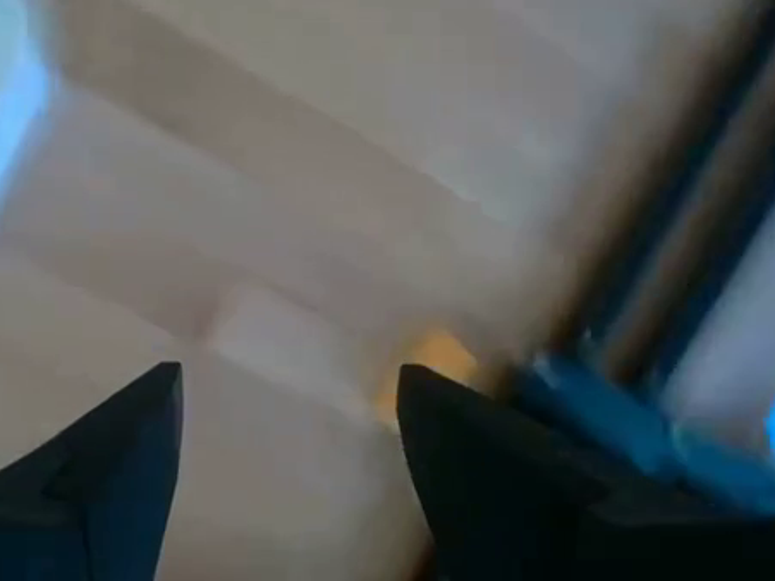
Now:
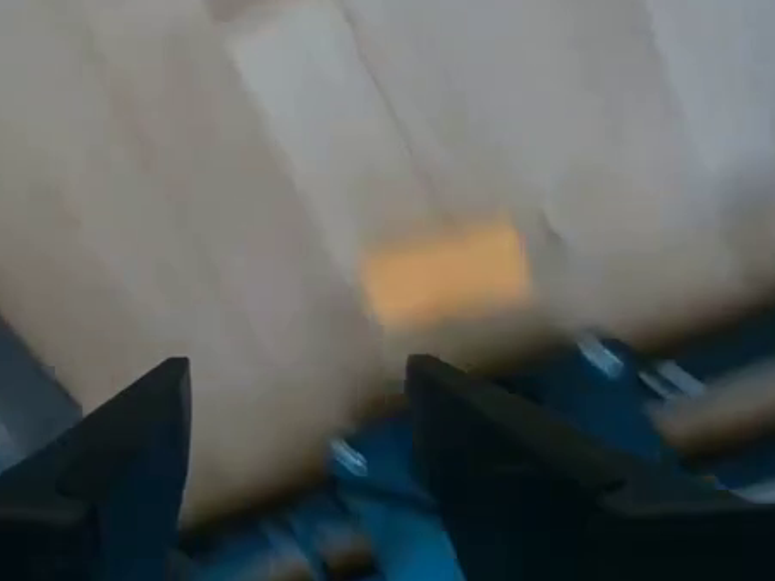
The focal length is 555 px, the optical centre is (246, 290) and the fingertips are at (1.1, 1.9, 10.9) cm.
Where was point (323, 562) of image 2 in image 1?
out of view
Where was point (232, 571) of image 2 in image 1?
out of view
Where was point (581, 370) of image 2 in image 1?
[550, 390]
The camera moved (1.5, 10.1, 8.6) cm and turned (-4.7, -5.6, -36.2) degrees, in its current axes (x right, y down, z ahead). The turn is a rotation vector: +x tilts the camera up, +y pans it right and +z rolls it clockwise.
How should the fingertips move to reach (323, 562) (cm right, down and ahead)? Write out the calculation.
Match in image 1: out of view, so can't triangulate
Estimated depth: about 25.9 cm
Right of the camera: about 3.7 cm
Down from the camera: about 12.8 cm
From the fingertips = (right, down, depth) - fingertips = (3.7, 12.8, 25.9) - (1.1, 1.9, 10.9) = (2.6, 10.9, 15.0) cm
Would closing now pinch that exact spot? no
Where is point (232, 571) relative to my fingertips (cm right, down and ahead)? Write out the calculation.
Match in image 1: out of view, so can't triangulate
Estimated depth: about 26.7 cm
Right of the camera = (x - centre x) * depth / focal length = (232 - 246) * 26.7 / 555 = -0.7 cm
Down from the camera = (y - centre y) * depth / focal length = (571 - 290) * 26.7 / 555 = 13.5 cm
From the fingertips = (right, down, depth) - fingertips = (-0.7, 13.5, 26.7) - (1.1, 1.9, 10.9) = (-1.8, 11.6, 15.8) cm
Would closing now pinch that exact spot? no
